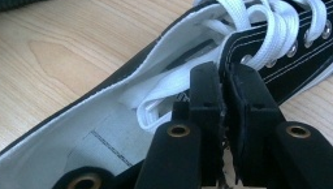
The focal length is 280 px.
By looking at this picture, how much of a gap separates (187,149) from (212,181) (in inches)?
0.79

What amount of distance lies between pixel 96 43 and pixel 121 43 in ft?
0.058

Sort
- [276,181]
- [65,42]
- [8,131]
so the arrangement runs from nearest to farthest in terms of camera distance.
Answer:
[276,181], [8,131], [65,42]

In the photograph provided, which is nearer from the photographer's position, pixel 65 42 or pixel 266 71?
pixel 266 71

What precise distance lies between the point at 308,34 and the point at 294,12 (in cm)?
1.3

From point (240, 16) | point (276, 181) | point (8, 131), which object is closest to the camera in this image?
point (276, 181)

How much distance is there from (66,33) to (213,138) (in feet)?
0.546

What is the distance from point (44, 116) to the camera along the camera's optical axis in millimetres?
188

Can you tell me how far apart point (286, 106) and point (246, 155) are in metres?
0.112

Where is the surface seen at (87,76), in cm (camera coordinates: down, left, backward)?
(-1.3, 5.3, -19.6)

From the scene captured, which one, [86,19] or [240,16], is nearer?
[240,16]

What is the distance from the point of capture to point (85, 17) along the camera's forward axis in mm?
214

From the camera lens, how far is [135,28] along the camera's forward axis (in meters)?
0.207

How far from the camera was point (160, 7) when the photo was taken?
0.696ft

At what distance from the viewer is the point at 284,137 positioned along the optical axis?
2.67 inches

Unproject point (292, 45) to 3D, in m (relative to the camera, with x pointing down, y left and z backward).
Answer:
(-0.022, -0.055, -0.118)

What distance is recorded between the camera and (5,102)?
0.637ft

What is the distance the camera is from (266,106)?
7.7 centimetres

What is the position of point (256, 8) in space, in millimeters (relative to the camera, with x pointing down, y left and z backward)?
(-36, -38, -114)

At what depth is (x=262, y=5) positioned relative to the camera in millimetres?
115

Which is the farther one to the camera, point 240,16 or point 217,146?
point 240,16

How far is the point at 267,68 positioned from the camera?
0.401 ft

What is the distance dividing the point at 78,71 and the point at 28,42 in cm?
4.6
